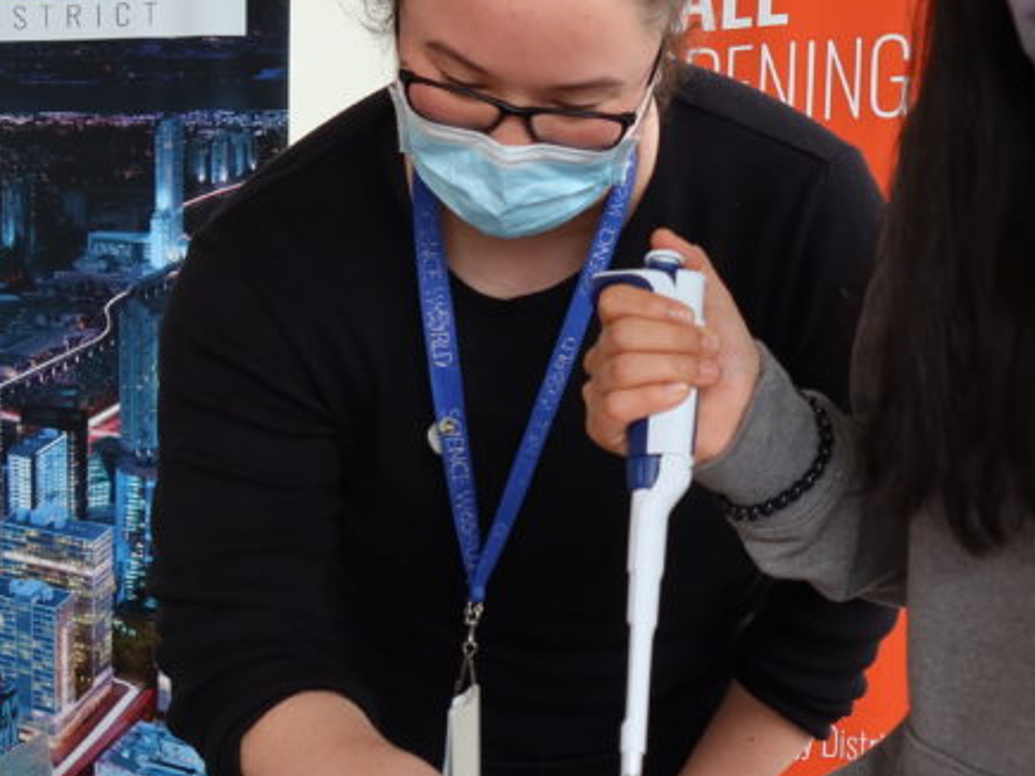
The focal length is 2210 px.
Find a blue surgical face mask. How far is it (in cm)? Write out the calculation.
Position in the image: (507, 174)
Edges: (398, 144), (610, 189)
Apparent size = √((610 - 398)² + (189 - 144)²) = 217 px
Actual size ≈ 12.6 cm
Depth = focal length × actual size / apparent size = 2210 × 12.6 / 217 = 128.3 cm
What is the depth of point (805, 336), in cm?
139.0
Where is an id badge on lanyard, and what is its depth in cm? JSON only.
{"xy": [462, 441], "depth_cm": 136.4}
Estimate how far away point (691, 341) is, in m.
1.080
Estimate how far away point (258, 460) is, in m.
1.329
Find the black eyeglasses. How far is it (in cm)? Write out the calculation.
Position in the image: (503, 113)
Edges: (398, 84), (631, 129)
Apparent size = √((631 - 398)² + (129 - 84)²) = 237 px
Actual size ≈ 13.7 cm
Depth = focal length × actual size / apparent size = 2210 × 13.7 / 237 = 127.8 cm
